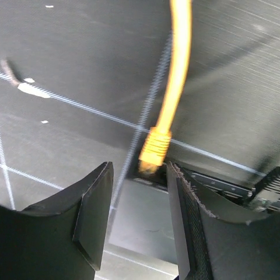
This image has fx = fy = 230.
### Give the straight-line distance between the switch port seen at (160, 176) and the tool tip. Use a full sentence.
The Euclidean distance from the gripper fingertips to the switch port seen at (160, 176) is 1.5 centimetres.

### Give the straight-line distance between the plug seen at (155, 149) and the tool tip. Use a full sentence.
The Euclidean distance from the gripper fingertips to the plug seen at (155, 149) is 2.2 centimetres.

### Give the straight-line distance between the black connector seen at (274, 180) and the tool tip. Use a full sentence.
The Euclidean distance from the gripper fingertips to the black connector seen at (274, 180) is 8.1 centimetres.

